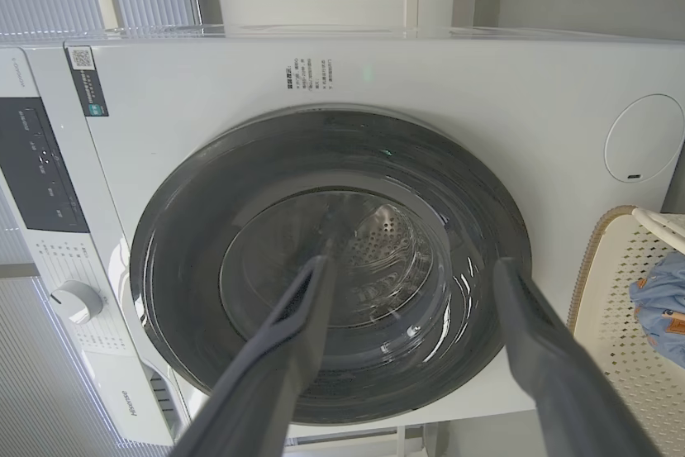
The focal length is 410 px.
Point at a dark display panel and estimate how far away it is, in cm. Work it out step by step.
Location: (30, 162)
Edges: (6, 97), (60, 232)
Apparent size = sqrt((60 - 6)**2 + (232 - 97)**2) = 145 px
Real size ~ 14.5 cm
Depth = focal length * real size / apparent size = 410 * 14.5 / 145 = 41.0 cm
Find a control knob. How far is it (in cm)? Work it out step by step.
Location: (77, 302)
Edges: (62, 283), (91, 319)
Apparent size = sqrt((91 - 62)**2 + (319 - 283)**2) = 46 px
Real size ~ 5.3 cm
Depth = focal length * real size / apparent size = 410 * 5.3 / 46 = 47.2 cm
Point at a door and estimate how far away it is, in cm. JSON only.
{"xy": [203, 194], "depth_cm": 40.3}
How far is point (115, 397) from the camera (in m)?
0.553
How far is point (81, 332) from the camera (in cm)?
50.0
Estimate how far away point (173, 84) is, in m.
0.388
